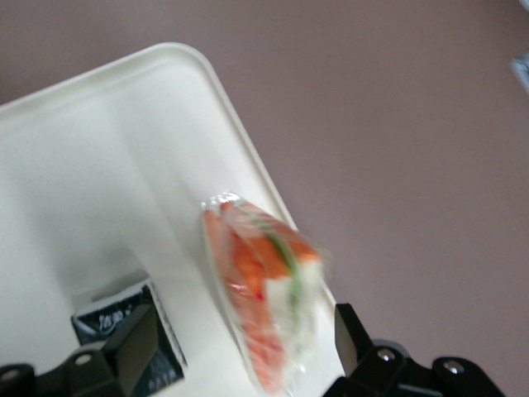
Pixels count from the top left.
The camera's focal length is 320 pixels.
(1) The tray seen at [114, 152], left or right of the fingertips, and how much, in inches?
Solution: Left by 4.5 inches.
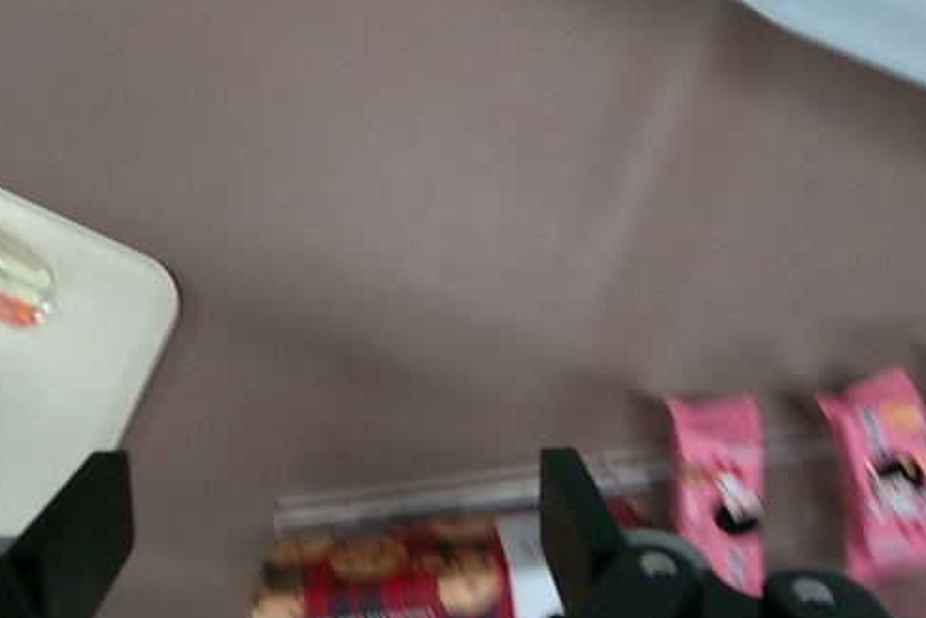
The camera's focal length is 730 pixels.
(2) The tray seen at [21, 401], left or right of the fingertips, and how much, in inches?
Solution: Left by 10.0 inches.
